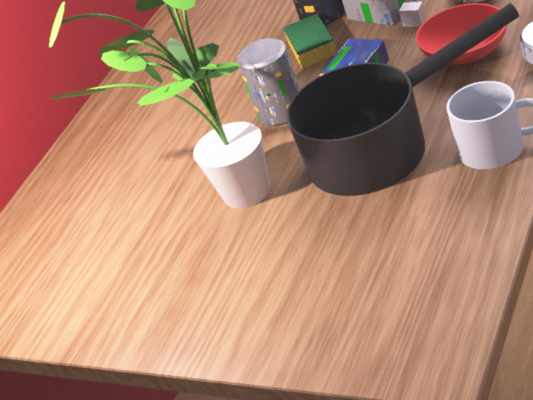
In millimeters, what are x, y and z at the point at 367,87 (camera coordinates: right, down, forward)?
(140, -157, 1529)

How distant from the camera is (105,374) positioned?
1.35 m

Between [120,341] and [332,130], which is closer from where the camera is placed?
[120,341]

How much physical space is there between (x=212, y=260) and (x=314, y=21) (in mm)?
513

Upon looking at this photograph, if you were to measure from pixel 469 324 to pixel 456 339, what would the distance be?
0.02 meters

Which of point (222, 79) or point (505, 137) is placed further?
point (222, 79)

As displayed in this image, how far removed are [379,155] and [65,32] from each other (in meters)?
0.66

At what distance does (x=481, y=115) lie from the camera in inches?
57.20

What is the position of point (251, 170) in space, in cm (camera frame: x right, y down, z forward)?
(-1.9, -3.9, 146.0)

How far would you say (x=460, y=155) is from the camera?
1.43m

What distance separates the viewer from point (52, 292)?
149.0 centimetres

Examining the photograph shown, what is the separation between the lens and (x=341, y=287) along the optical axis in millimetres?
1324

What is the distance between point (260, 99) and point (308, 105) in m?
0.11

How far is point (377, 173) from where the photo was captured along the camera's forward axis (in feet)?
4.67

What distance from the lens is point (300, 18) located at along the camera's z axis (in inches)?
71.98

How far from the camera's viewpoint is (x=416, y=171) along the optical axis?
4.750ft

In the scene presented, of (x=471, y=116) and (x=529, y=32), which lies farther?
(x=529, y=32)
